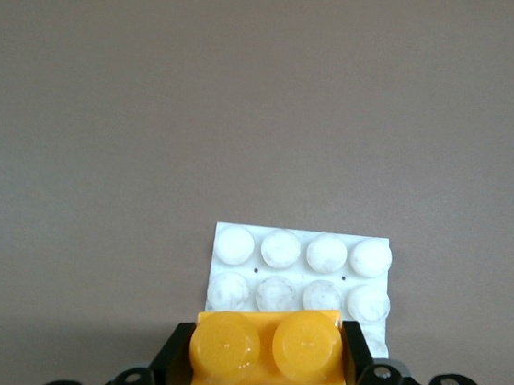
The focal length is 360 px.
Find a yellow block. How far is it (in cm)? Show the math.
Pixel: (243, 350)
Opposite edges: (189, 352), (341, 349)
Apparent size = sqrt((341 - 189)**2 + (352 - 349)**2) = 152 px
Actual size ~ 5.9 cm
Distance from the camera = focal length * actual size / apparent size = 360 * 5.9 / 152 = 14.0 cm
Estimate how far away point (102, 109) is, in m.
0.273
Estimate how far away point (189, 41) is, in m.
0.289
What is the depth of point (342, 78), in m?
0.289
